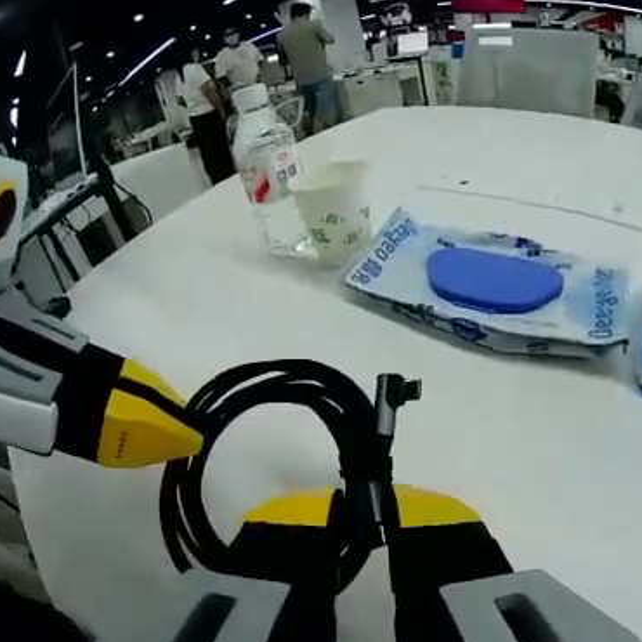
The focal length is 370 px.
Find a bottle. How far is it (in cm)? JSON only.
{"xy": [266, 157], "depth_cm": 32.5}
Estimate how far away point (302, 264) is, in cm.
38.1
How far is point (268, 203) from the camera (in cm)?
35.8
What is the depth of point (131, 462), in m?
0.126
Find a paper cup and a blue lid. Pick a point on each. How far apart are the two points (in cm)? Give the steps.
Paper cup: pixel (332, 203), depth ≈ 31.6 cm
Blue lid: pixel (486, 281), depth ≈ 27.9 cm
Difference across the image ≈ 14.6 cm
Depth difference = 31.6 − 27.9 = 3.7 cm
Distance = √(difference across the image² + depth difference²) = √(14.6² + 3.7²) = 15.1 cm
